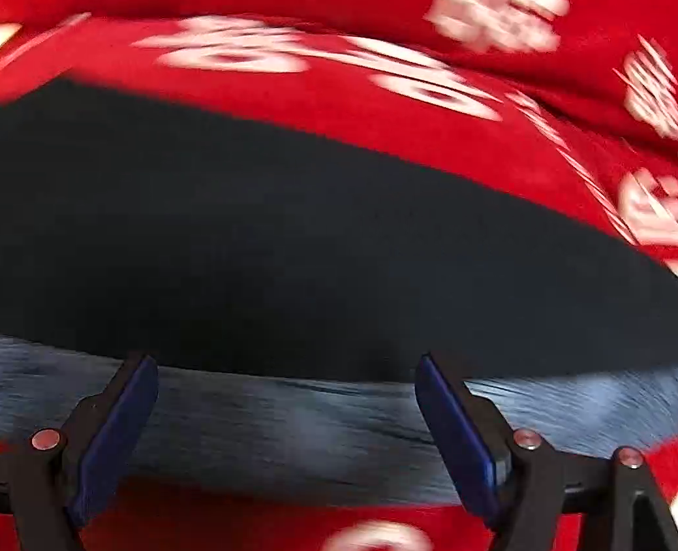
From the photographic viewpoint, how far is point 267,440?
0.405 ft

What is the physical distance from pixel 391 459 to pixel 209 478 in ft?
0.204

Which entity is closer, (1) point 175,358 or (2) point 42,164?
(1) point 175,358

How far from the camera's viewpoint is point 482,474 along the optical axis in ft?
0.245

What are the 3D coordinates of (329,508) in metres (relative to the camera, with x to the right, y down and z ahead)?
(-0.001, 0.083, 0.126)

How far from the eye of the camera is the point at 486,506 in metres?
0.071

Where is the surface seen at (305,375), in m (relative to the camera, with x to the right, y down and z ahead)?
(-0.011, 0.034, 0.133)

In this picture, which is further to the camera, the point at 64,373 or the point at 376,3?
the point at 376,3

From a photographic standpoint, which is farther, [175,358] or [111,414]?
[175,358]

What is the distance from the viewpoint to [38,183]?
0.150m

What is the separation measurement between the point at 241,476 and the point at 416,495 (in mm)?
64

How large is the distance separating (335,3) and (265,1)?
7.9 cm

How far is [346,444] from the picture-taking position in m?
0.129

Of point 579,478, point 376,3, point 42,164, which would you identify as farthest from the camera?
point 376,3

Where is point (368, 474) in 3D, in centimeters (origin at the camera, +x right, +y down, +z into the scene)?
(1.2, 6.9, 12.8)

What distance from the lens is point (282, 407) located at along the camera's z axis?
128 millimetres

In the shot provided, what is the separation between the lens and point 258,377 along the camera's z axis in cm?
12.9

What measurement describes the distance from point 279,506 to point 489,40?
0.511 m

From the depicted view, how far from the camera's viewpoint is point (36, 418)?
0.106 metres

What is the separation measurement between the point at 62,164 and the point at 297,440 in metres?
0.168

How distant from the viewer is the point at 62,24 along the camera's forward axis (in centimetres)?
33.4

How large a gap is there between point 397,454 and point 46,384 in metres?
0.127

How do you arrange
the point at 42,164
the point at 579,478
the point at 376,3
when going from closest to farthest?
the point at 579,478 → the point at 42,164 → the point at 376,3
